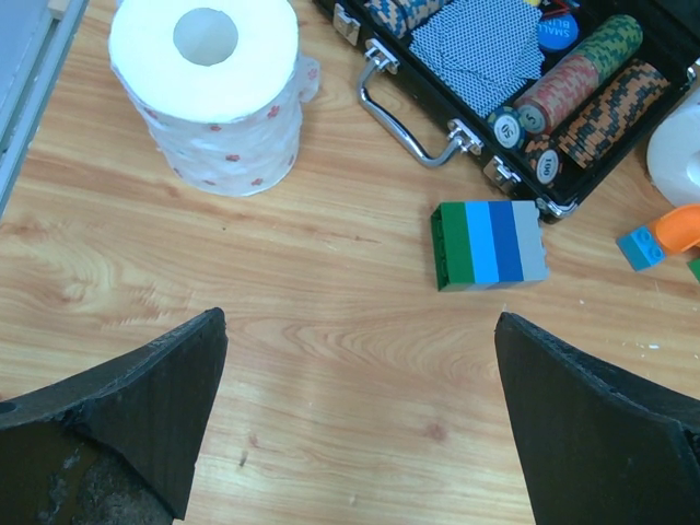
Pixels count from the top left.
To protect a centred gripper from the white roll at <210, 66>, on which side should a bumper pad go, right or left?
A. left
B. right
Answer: A.
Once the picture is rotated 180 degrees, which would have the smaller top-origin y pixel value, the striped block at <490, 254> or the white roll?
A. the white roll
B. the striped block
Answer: B.
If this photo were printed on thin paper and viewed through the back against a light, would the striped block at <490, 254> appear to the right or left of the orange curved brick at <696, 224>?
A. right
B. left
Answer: A.
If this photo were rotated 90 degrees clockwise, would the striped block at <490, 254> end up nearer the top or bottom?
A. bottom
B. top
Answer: A.
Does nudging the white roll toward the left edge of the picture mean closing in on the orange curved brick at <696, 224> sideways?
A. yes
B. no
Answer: B.
